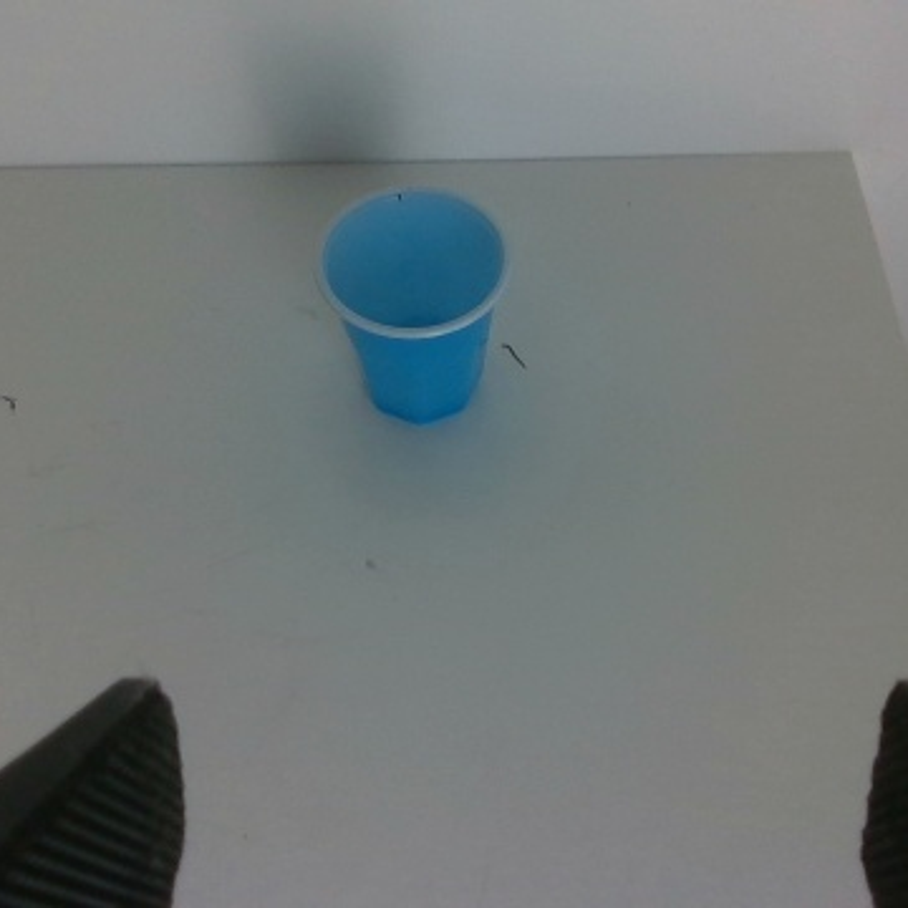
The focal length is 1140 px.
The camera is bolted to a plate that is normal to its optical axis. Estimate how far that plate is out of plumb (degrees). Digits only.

58

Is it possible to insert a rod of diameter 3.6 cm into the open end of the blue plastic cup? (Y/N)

Y.

